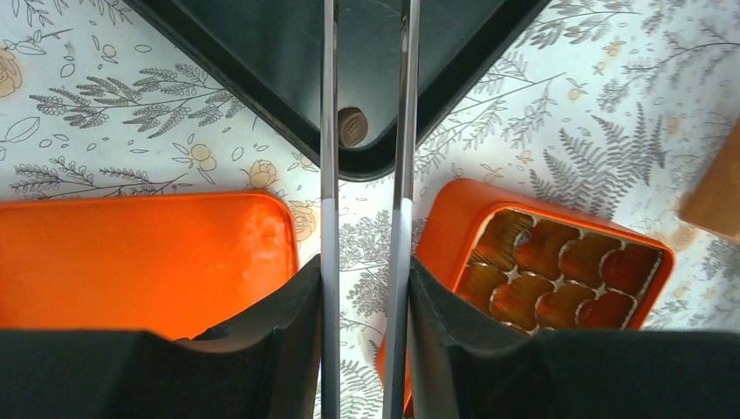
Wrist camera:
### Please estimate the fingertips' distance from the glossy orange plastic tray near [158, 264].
16 cm

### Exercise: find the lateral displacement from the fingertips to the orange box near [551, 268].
right: 14 cm

